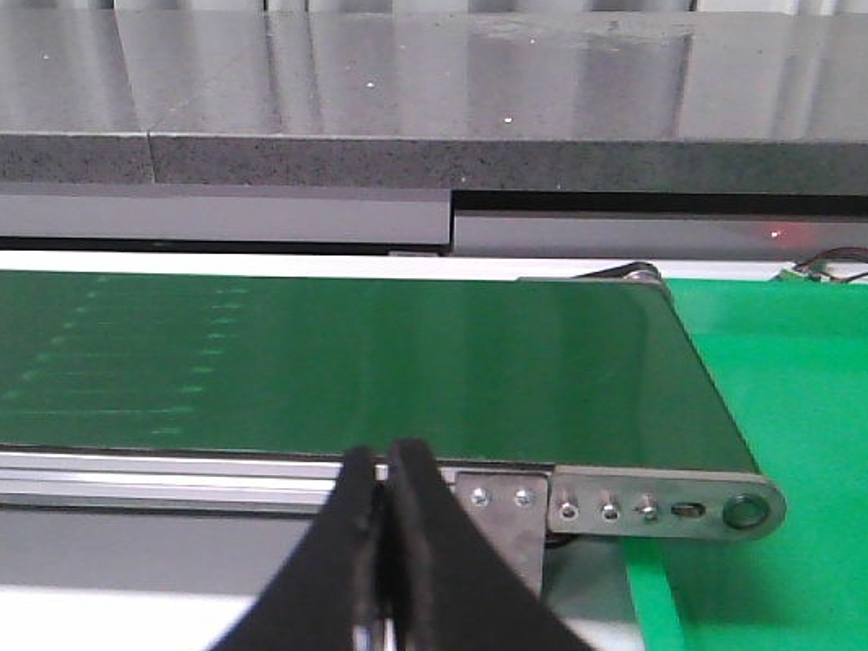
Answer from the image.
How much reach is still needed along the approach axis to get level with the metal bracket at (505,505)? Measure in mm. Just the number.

152

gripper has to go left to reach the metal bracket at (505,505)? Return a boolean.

false

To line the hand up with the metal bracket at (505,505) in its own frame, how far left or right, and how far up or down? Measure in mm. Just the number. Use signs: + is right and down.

43, 109

